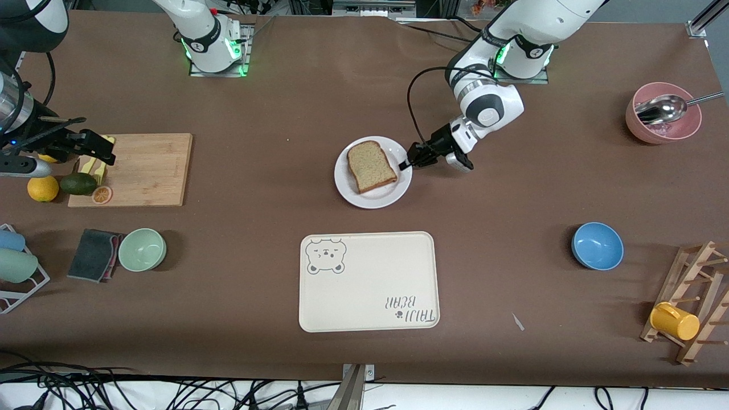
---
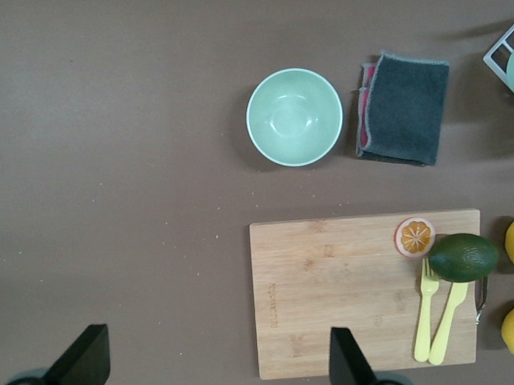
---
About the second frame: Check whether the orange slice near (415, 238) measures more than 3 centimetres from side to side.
Yep.
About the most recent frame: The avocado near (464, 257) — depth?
By my estimate, the avocado near (464, 257) is 47.8 centimetres from the camera.
